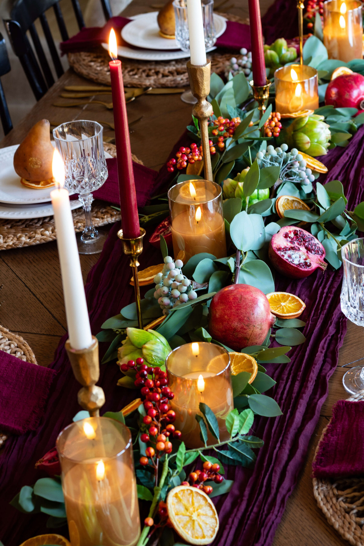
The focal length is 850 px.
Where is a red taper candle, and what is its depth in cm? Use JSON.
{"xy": [123, 146], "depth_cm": 93.2}
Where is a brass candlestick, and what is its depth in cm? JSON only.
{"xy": [202, 108], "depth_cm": 112.8}
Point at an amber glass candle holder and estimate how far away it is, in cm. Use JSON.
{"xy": [199, 387], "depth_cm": 91.6}
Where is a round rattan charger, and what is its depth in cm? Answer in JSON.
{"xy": [145, 68], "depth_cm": 177.7}
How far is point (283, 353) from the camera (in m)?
1.020
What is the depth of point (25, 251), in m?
1.301
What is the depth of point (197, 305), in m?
1.078
